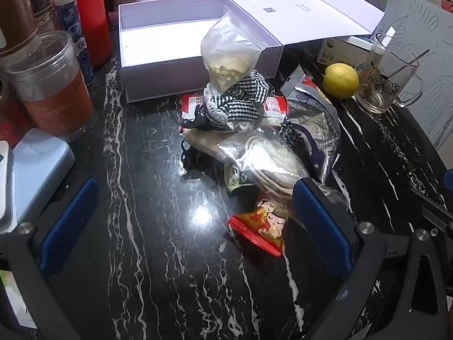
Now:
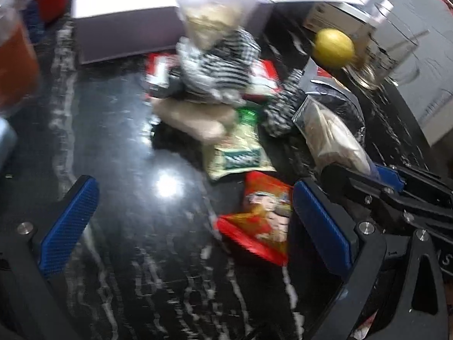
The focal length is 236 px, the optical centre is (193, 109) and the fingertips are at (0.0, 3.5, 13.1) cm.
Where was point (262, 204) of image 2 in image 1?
[264, 207]
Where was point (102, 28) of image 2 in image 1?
[143, 74]
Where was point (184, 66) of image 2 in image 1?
[207, 105]
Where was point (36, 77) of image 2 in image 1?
[91, 111]
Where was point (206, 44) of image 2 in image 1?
[223, 88]
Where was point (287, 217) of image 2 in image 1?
[284, 218]
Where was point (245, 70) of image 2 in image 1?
[257, 106]
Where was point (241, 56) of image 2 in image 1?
[252, 96]
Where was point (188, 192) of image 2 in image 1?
[210, 200]
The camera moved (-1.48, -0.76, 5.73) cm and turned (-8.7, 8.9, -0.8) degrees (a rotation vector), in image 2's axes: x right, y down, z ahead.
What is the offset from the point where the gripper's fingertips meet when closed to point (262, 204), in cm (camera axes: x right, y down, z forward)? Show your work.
Same point in image 1: (264, 207)
Lens distortion: large, but it mostly cancels out here
Without the rotation = (264, 207) rotated by (8.7, -8.9, 0.8) degrees = (222, 165)
Disparity in x = 222 - 262 = -40 px
Pixels from centre = 222 - 193 = 29 px
Depth = (focal length · move right - pixels from centre · move ahead) / disparity = (236 · (-1.48) - 29 · 5.73) / (-40) = (-349.28 - 166.17) / (-40) = -515.45 / (-40) = 12.9 cm
Right of the camera ≈ 4.1 cm
Down from the camera ≈ 5.7 cm
Offset = (right, down, depth) - fingertips = (4.1, 5.7, 12.9) - (0.0, 3.5, 13.1) = (4.1, 2.2, -0.2) cm
Between the fingers? no
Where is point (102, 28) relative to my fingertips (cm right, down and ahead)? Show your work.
Same point in image 1: (143, 74)
Lens distortion: too large to triangulate
Estimated depth ≈ 20.4 cm
Right of the camera ≈ -8.7 cm
Down from the camera ≈ -7.7 cm
Offset = (right, down, depth) - fingertips = (-8.7, -7.7, 20.4) - (0.0, 3.5, 13.1) = (-8.7, -11.2, 7.3) cm
Between the fingers? no
